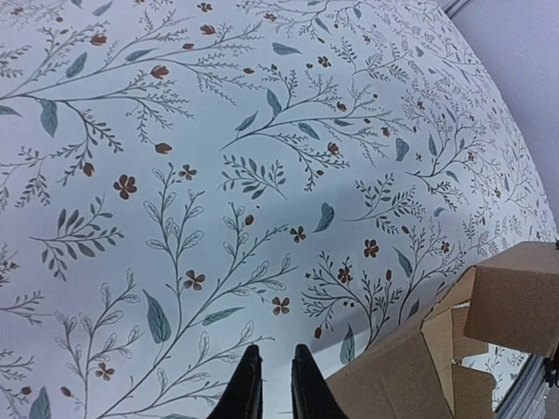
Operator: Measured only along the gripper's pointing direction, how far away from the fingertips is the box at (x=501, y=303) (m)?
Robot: ~0.024 m
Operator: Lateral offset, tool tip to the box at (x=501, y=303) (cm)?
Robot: right by 11.6 cm
